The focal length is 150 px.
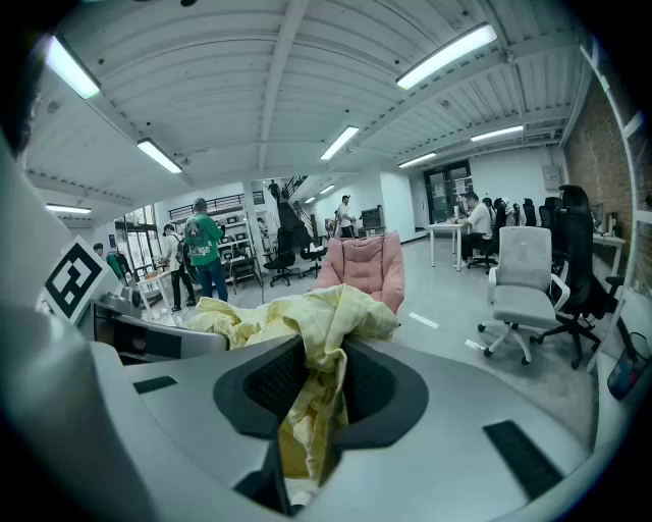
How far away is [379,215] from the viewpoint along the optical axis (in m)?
4.42

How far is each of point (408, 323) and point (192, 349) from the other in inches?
64.88

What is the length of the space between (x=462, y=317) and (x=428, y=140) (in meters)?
4.25

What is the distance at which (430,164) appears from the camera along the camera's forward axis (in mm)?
4192

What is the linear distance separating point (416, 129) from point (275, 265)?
14.033ft

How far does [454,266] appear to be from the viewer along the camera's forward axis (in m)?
2.24

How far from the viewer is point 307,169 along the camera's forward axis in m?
4.19

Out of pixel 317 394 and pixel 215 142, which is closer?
pixel 317 394

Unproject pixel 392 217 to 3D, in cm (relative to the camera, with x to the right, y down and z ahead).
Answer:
(206.2, -121.8, 437.1)

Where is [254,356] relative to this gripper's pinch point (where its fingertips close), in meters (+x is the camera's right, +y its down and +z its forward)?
(-0.029, -0.003, -0.039)

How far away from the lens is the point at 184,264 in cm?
241.2

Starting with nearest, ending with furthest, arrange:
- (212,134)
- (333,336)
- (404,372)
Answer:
(404,372) → (333,336) → (212,134)

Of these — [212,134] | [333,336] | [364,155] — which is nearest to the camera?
[333,336]

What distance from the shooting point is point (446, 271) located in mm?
2197

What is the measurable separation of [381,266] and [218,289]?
1.90m

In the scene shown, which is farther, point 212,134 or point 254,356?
point 212,134

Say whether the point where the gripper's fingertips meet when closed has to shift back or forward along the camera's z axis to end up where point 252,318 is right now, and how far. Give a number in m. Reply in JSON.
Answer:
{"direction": "forward", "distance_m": 0.047}

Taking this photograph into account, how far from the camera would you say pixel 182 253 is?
2383 mm

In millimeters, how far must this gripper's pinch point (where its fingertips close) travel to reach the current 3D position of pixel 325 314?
19

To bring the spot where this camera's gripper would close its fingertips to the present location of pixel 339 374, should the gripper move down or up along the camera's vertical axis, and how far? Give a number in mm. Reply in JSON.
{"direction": "down", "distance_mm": 24}

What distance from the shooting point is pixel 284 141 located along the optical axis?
2.56 m

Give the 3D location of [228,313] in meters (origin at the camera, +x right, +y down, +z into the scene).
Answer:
(-0.110, 0.064, 0.156)

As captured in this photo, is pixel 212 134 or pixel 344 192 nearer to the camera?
pixel 212 134

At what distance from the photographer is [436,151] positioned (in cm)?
322.8

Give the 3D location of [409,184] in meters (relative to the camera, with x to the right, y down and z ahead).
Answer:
(2.898, -2.536, 4.623)

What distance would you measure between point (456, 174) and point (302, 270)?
18.894 ft

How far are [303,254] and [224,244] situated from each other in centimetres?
197.7
